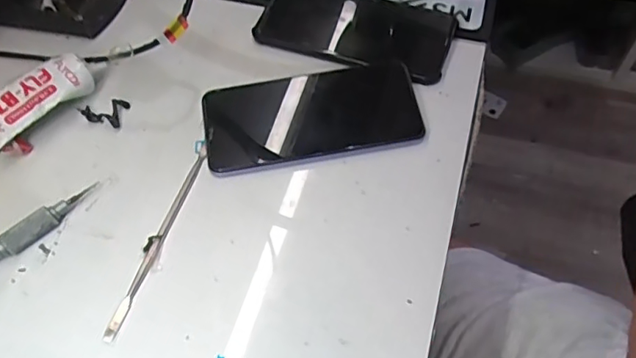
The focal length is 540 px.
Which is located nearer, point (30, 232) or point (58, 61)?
point (30, 232)

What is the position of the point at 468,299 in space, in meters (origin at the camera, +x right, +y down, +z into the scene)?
(0.150, 0.120, 0.537)

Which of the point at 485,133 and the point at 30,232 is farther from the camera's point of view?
the point at 485,133

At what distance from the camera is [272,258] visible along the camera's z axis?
1.187 feet

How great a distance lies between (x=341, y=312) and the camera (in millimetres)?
342

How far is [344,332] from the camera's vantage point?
1.095 feet

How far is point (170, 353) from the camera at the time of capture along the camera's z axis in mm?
330

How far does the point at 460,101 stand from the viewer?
1.416 ft

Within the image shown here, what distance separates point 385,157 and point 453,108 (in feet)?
0.249

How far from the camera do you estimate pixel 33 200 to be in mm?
395

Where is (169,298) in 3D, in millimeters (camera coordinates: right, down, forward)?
(-96, 77, 348)

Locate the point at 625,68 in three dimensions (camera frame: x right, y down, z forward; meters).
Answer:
(0.816, -0.294, 1.431)

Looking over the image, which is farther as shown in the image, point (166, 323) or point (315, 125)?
point (315, 125)

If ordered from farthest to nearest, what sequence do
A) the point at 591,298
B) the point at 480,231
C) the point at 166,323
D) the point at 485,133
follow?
the point at 485,133, the point at 480,231, the point at 591,298, the point at 166,323

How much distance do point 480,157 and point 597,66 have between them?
1.565ft

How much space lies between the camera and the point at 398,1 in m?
0.493

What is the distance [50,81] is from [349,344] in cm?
30.1

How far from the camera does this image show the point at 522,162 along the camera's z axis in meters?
1.329

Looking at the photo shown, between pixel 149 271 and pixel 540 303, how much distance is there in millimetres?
356

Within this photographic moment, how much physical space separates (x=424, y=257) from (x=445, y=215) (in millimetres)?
36

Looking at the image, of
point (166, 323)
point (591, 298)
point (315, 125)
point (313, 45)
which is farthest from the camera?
point (591, 298)

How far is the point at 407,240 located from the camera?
1.205ft

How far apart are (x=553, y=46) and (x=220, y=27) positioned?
4.047ft
